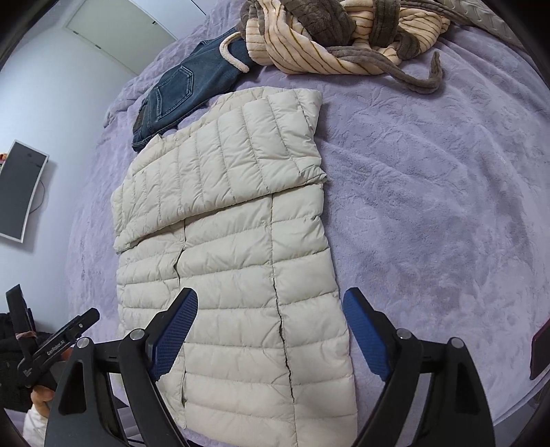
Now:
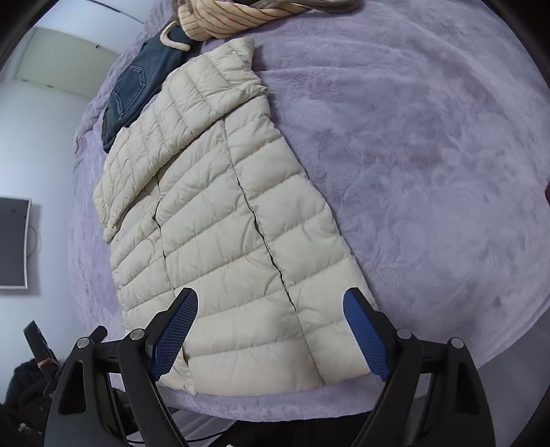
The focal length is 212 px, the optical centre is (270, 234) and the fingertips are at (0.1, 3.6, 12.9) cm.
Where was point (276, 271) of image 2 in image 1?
[286, 371]
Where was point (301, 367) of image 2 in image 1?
[285, 440]
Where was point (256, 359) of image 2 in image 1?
[250, 424]
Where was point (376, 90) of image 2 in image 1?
[431, 218]
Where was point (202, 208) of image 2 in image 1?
[231, 289]
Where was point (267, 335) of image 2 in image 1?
[265, 413]
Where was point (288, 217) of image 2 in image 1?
[312, 336]
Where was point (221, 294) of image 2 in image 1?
[232, 369]
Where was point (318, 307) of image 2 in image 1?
[312, 405]
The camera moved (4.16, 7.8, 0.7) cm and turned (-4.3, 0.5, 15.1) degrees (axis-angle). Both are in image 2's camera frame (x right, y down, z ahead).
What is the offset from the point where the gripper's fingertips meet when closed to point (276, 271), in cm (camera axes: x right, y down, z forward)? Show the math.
In image 1: (286, 371)
Lens distortion: too large to triangulate
Estimated depth ~ 17.2 cm
Right of the camera = (x - centre x) * depth / focal length = (276 - 270) * 17.2 / 212 = 0.5 cm
Down from the camera = (y - centre y) * depth / focal length = (271 - 234) * 17.2 / 212 = 3.0 cm
From the fingertips = (right, down, depth) - fingertips = (0.5, 3.0, 17.2) - (0.1, 3.6, 12.9) = (0.4, -0.6, 4.3) cm
Between the fingers? no
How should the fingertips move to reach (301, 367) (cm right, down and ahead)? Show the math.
In image 1: (285, 440)
Lens distortion: too large to triangulate
Estimated depth ~ 14.3 cm
Right of the camera ~ 2.5 cm
Down from the camera ~ 10.5 cm
From the fingertips = (right, down, depth) - fingertips = (2.5, 10.5, 14.3) - (0.1, 3.6, 12.9) = (2.4, 6.9, 1.4) cm
Between the fingers? no
